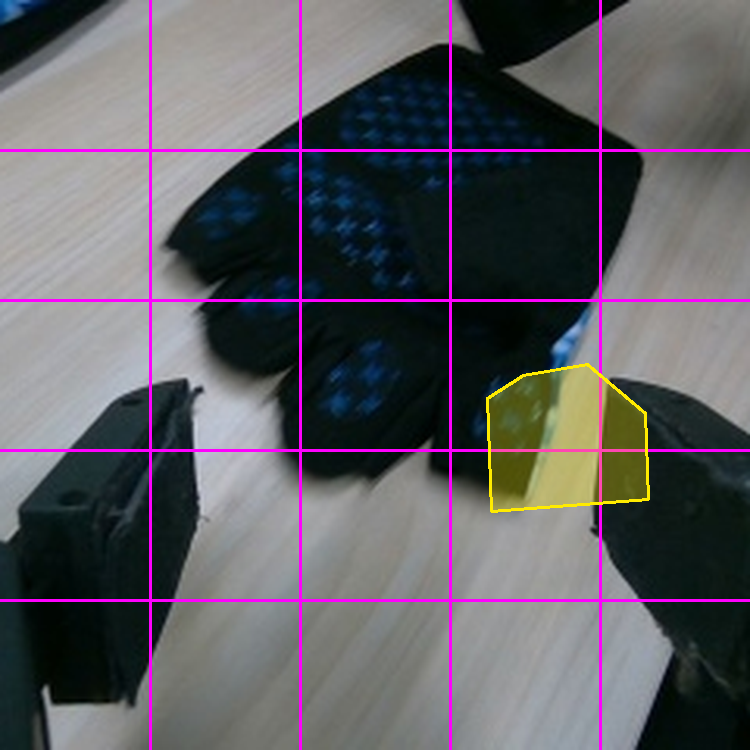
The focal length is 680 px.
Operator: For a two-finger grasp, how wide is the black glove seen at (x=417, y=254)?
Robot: 90 mm
